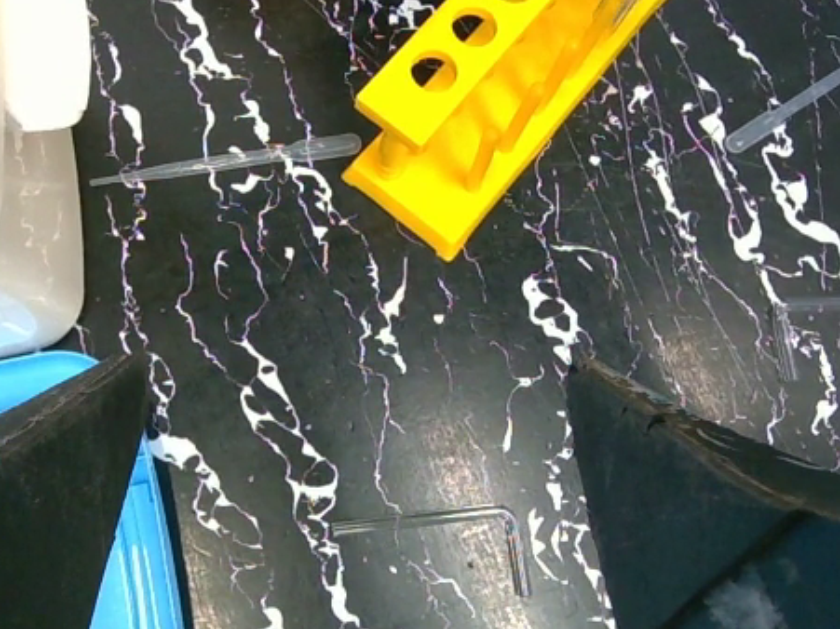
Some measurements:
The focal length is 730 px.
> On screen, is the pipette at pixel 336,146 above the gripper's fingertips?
yes
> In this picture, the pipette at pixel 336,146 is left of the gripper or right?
left
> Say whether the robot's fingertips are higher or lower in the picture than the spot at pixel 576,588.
higher
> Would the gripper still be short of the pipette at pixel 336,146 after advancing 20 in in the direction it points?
no
